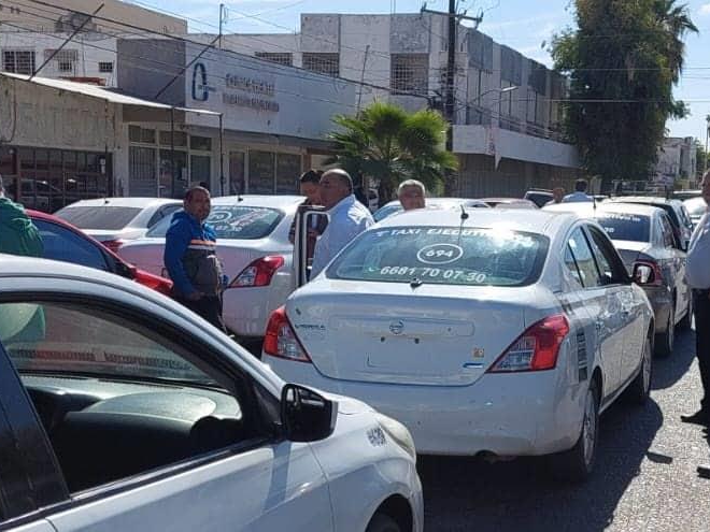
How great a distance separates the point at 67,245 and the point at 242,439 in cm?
525

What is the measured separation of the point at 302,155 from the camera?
2944cm

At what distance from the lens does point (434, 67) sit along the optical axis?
3854 centimetres

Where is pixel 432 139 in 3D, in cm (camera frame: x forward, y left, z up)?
(2386, -189, 307)

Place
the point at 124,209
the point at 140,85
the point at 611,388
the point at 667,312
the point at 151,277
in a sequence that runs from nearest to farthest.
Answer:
1. the point at 611,388
2. the point at 151,277
3. the point at 667,312
4. the point at 124,209
5. the point at 140,85

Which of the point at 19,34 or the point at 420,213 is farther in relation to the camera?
the point at 19,34

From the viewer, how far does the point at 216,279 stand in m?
7.28

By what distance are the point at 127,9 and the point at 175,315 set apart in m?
47.5

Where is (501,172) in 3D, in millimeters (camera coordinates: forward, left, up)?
(44534, -6650, 4238)

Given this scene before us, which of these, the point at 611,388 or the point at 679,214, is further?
the point at 679,214

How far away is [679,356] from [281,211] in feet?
14.6

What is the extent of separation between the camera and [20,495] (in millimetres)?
1983

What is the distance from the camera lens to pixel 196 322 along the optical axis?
2.71 m

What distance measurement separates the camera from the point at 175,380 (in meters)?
3.09

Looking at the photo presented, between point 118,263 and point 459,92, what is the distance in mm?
32642

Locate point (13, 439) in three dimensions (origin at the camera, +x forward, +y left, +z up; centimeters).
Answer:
(200, 69, -35)

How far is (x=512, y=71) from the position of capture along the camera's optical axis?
45.4m

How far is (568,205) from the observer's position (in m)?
11.9

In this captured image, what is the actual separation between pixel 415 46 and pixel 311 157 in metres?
10.9

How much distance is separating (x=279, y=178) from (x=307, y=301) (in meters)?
23.3

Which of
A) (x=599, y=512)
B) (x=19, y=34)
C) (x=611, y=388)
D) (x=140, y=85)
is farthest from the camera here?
(x=19, y=34)

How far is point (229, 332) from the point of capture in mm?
9142
